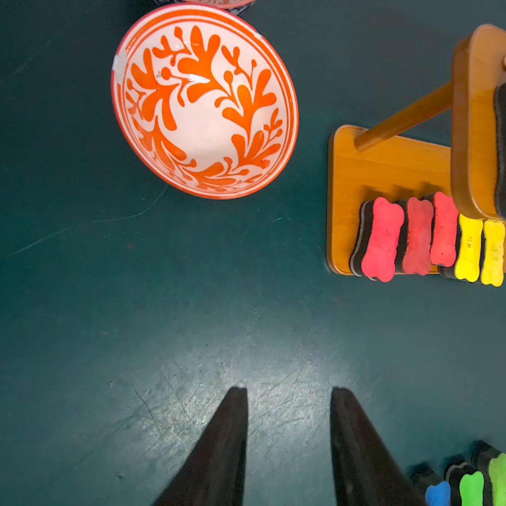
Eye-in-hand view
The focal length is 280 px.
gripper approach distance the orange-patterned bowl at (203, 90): 17.8 cm.
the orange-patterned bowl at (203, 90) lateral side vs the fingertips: Left.
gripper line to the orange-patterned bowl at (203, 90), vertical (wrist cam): 8.9 cm up.
